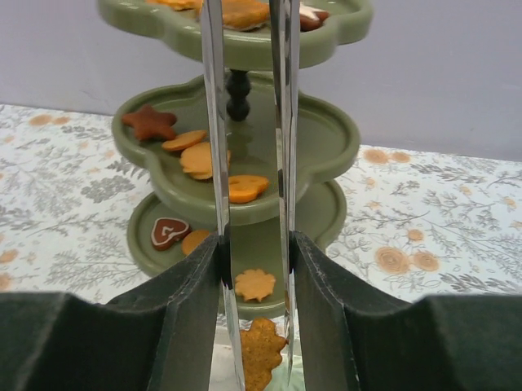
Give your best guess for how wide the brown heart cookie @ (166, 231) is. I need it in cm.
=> 4.4 cm
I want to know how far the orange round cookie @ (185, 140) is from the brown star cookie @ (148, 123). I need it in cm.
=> 4.3 cm
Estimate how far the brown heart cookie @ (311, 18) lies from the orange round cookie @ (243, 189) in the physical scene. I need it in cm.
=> 13.1 cm
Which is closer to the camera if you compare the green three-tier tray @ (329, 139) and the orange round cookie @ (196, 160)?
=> The orange round cookie
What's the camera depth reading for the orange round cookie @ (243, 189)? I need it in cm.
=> 24.5 cm
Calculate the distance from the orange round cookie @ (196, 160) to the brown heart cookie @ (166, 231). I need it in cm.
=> 15.6 cm
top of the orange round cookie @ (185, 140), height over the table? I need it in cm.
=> 15.6 cm
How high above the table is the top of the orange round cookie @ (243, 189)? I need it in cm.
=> 15.5 cm
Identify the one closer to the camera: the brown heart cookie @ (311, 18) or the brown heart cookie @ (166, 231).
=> The brown heart cookie @ (311, 18)
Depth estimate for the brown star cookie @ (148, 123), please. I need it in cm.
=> 29.7 cm
